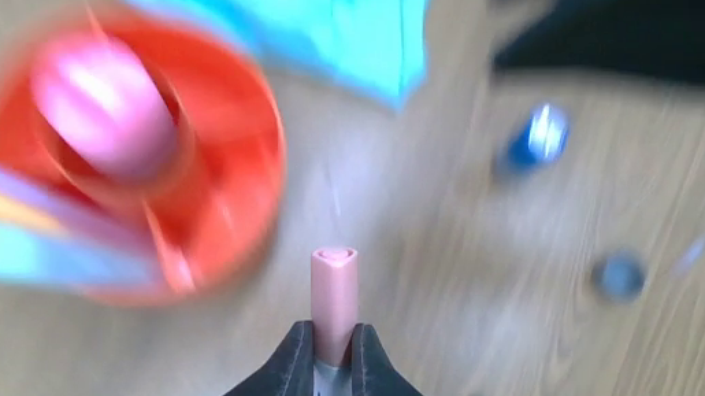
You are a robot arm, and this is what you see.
distance from camera to the pink cap near (334,265)? A rough figure will do. Reply in plain English. -> The pink cap near (334,265) lies at roughly 139 millimetres from the camera.
the pink cap near (334,265), width
A rough figure will do. Reply in plain English. -> To fit around the pink cap near (334,265), the fingers should spread 12 millimetres.
how long is the pink cap near (334,265) actually, not in the image
A rough figure will do. Reply in plain English. -> Taking its longest dimension, the pink cap near (334,265) measures about 32 millimetres.
